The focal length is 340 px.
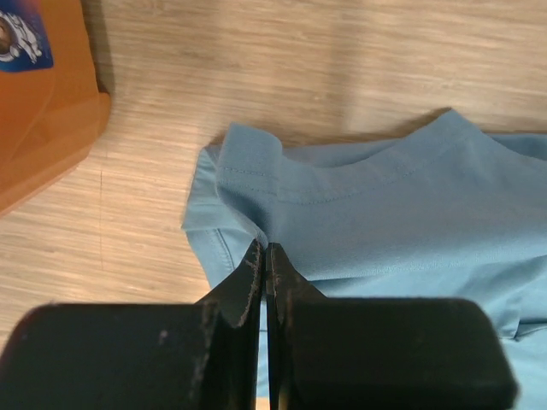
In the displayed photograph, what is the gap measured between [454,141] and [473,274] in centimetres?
10.8

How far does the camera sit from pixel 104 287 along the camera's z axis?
324 millimetres

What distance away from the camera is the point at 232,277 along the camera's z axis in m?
0.100

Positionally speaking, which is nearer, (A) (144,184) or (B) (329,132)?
(B) (329,132)

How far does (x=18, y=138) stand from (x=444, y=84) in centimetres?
23.1

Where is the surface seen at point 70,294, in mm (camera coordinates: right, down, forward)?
(-205, 88, 335)

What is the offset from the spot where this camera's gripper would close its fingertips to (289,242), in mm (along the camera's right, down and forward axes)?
(13, 5, 70)

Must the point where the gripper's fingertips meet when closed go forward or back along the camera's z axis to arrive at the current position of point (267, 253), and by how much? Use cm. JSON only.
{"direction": "back", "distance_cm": 2.2}

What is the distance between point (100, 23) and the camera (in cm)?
21.5

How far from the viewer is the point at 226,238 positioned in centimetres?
26.7

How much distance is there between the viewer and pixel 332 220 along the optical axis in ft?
0.727

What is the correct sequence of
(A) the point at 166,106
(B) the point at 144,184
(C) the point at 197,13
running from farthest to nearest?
(B) the point at 144,184 → (A) the point at 166,106 → (C) the point at 197,13

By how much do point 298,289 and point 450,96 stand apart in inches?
7.10

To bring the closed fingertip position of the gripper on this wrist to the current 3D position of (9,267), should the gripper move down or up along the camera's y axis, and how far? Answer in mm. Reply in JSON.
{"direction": "down", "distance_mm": 42}

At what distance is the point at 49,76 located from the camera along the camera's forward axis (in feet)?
0.549

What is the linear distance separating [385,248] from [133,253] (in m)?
0.215

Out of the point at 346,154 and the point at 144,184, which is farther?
the point at 144,184

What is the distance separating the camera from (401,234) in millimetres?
216

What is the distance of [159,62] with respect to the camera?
0.222 m

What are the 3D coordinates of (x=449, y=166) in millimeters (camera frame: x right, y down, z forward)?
(116, -26, 219)

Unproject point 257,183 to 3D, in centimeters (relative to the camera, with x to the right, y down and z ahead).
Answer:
(-0.9, -1.3, 18.6)

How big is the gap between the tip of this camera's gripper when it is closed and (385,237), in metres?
0.100

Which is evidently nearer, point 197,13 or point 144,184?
point 197,13

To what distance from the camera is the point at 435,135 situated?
8.49 inches

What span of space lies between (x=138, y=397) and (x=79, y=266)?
33.8 centimetres

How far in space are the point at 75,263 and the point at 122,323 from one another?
0.334 metres

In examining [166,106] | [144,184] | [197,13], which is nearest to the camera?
[197,13]
